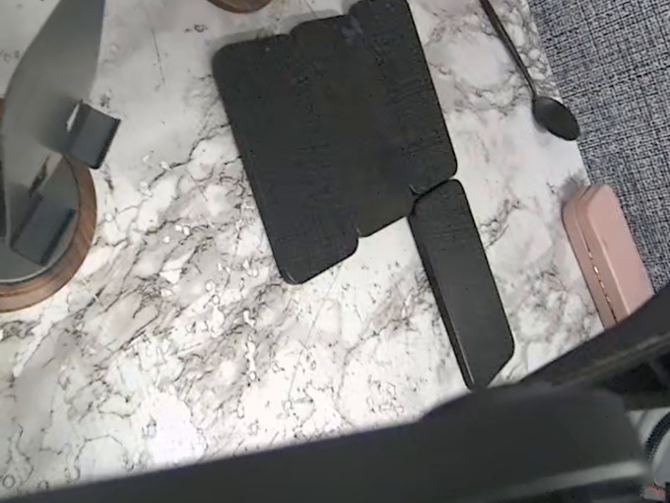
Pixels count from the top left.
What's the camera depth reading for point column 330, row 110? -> ~45.4 centimeters
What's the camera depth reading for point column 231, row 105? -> ~39.4 centimeters
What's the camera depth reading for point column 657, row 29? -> ~71.2 centimeters
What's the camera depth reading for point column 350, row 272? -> ~45.7 centimeters
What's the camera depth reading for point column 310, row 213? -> ~42.9 centimeters
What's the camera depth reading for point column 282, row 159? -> ~41.7 centimeters
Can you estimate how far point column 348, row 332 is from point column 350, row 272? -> ~3.8 centimeters
